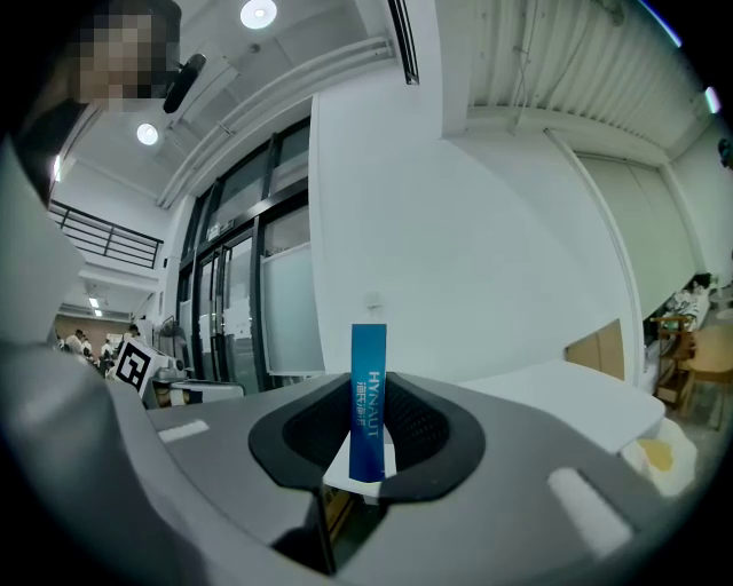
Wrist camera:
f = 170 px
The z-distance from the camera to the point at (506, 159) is 0.890 meters.
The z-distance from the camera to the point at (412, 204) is 1.033 meters.
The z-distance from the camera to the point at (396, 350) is 0.910 meters.
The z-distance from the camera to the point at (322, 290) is 1.092 meters.
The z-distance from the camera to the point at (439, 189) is 0.999 meters.
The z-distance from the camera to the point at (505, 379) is 0.567 meters.
